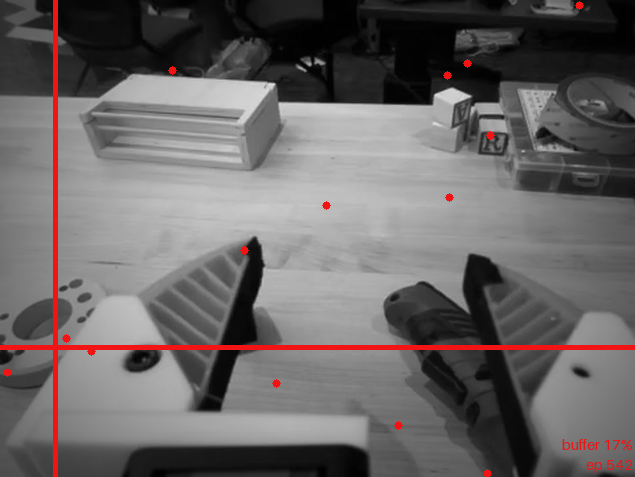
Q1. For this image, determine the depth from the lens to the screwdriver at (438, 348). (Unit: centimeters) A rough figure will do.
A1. approximately 30 centimetres

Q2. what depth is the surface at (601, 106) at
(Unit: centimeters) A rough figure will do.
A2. approximately 52 centimetres

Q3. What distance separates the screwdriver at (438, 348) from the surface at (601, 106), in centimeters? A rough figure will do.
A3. approximately 40 centimetres

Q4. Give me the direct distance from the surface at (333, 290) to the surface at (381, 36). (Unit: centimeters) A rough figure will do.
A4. approximately 309 centimetres

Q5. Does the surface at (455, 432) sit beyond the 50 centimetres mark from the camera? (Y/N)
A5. N

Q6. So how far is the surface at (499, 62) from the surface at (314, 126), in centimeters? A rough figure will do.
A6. approximately 272 centimetres

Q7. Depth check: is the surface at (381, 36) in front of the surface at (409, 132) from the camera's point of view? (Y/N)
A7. N

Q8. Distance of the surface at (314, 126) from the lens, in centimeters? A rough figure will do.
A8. approximately 59 centimetres

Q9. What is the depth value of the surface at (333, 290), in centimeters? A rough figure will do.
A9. approximately 39 centimetres

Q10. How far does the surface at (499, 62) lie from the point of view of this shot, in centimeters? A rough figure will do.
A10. approximately 288 centimetres

